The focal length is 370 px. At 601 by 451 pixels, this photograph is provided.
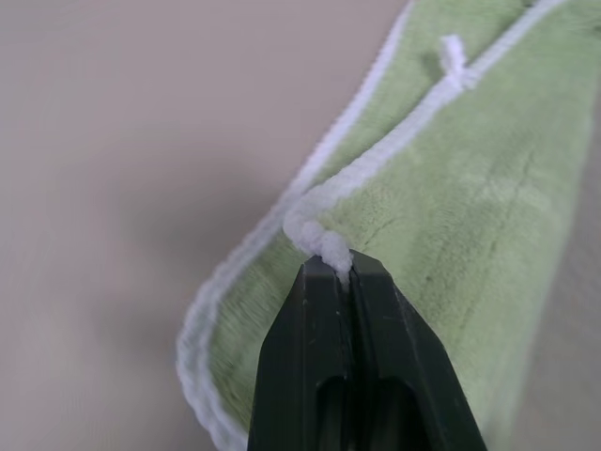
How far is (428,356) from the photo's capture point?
0.063 metres

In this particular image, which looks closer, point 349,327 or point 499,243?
point 349,327

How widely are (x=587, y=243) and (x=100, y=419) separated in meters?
0.207

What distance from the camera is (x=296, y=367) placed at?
60 millimetres

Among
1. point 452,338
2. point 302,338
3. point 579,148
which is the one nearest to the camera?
point 302,338

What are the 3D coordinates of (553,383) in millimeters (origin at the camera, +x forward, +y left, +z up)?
(136, -94, -59)

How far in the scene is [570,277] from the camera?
6.15 inches

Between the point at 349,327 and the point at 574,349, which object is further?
the point at 574,349

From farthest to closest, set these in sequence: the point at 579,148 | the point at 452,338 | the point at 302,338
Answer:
the point at 579,148, the point at 452,338, the point at 302,338

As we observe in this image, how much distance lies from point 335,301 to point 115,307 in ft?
0.283

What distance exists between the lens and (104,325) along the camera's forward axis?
0.119m

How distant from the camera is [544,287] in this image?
143 mm

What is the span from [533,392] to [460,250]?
0.195ft

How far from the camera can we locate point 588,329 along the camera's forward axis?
0.151 meters

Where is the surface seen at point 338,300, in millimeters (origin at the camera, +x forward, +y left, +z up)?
(72, -7, -14)

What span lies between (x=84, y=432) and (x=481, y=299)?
13.0cm

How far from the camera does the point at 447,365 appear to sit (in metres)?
0.062

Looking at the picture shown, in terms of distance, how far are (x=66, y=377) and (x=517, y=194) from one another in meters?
0.177

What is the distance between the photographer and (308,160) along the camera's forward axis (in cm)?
16.2

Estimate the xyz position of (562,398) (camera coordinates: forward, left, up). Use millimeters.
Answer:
(135, -97, -63)

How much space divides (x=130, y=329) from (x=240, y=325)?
4.1 centimetres

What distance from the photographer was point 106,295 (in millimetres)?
125
